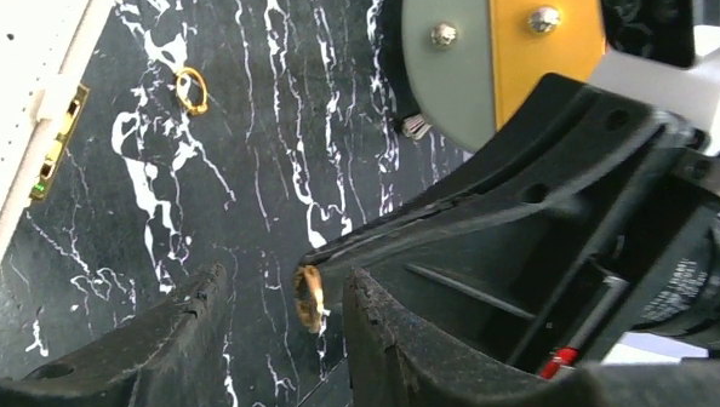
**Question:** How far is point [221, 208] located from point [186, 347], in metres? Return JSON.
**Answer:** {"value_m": 0.208}

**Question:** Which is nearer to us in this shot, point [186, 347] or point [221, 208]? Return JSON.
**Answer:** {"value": "point [186, 347]"}

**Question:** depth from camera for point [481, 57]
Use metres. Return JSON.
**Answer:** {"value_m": 0.450}

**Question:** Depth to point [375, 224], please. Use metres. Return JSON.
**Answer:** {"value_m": 0.183}

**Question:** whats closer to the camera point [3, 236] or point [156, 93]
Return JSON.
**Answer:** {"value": "point [3, 236]"}

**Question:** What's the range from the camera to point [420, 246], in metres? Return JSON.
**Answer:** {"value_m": 0.176}

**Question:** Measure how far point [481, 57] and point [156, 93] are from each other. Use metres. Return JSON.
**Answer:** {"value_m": 0.290}

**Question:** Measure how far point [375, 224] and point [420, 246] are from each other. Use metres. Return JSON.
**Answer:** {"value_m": 0.017}

